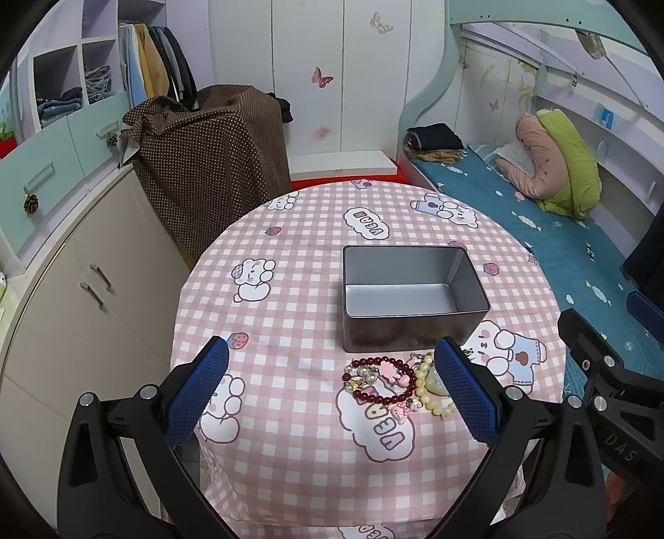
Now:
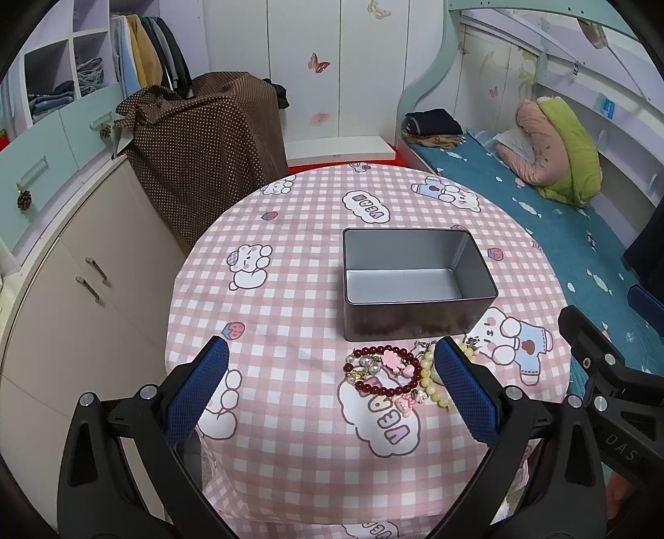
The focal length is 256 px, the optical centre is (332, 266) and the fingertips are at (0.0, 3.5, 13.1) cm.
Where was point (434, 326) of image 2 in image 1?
[428, 338]
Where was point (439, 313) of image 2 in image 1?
[434, 326]
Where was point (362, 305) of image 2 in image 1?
[360, 318]
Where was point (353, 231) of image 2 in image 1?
[353, 248]
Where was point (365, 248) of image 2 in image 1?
[365, 265]
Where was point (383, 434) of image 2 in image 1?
[379, 440]
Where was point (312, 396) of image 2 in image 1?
[311, 403]
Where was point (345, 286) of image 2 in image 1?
[344, 300]
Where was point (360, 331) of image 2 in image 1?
[358, 343]
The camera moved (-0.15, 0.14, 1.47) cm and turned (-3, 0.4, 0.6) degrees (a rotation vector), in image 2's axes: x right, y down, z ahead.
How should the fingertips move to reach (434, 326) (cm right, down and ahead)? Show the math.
Same point in image 1: (428, 338)
Lens distortion: small
Without the rotation = (428, 338) rotated by (3, -0.4, -0.6) degrees = (425, 323)
Shift in x = 425 - 434 = -9 px, too small to triangulate
Depth by eye ≈ 22.8 cm
Right of the camera ≈ 9.8 cm
Down from the camera ≈ 5.7 cm
Offset = (right, down, depth) - fingertips = (9.8, 5.7, 22.8) - (0.0, 3.5, 13.1) = (9.8, 2.2, 9.7) cm
Between the fingers? no
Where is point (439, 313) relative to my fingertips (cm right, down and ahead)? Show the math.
Same point in image 1: (434, 326)
Lens distortion: small
Without the rotation = (434, 326) rotated by (3, -0.4, -0.6) degrees = (431, 311)
Shift in x = 431 - 439 = -8 px, too small to triangulate
Depth by eye ≈ 21.0 cm
Right of the camera ≈ 9.5 cm
Down from the camera ≈ 4.1 cm
Offset = (right, down, depth) - fingertips = (9.5, 4.1, 21.0) - (0.0, 3.5, 13.1) = (9.5, 0.6, 7.9) cm
Between the fingers? no
